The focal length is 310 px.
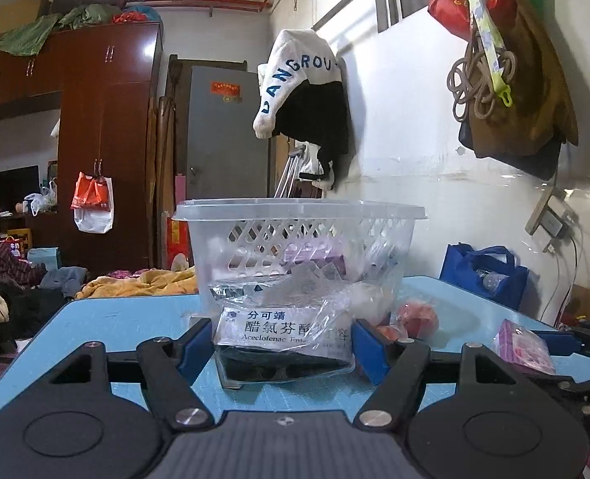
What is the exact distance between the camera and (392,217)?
12.55 inches

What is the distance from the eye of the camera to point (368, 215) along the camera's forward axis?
1.003ft

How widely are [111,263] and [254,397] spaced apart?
2390 millimetres

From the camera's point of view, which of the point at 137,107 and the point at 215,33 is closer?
the point at 137,107

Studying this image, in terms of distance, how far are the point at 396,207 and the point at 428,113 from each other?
83.2 centimetres

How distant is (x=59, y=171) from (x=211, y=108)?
142.1cm

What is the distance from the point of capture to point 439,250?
0.946 metres

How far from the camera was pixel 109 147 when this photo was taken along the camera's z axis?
79.16 inches

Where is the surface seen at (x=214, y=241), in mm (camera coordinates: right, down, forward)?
(-72, 1, 273)

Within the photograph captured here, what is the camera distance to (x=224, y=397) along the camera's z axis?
0.197m

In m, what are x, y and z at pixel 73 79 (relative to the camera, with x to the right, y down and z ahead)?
(-1.742, -1.311, 1.769)

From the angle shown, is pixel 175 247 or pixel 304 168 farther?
pixel 175 247

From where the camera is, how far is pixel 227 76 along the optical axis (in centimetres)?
253.0

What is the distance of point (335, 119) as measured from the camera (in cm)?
142.6

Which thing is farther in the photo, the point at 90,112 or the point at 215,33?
the point at 215,33

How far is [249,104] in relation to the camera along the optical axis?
2.659 meters

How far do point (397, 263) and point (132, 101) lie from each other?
2.427 m

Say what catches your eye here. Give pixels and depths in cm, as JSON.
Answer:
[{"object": "basket", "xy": [300, 242], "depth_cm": 29.7}, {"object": "bagged medicine box", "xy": [285, 338], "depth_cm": 12.7}, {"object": "blue table", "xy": [116, 325], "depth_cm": 29.5}]
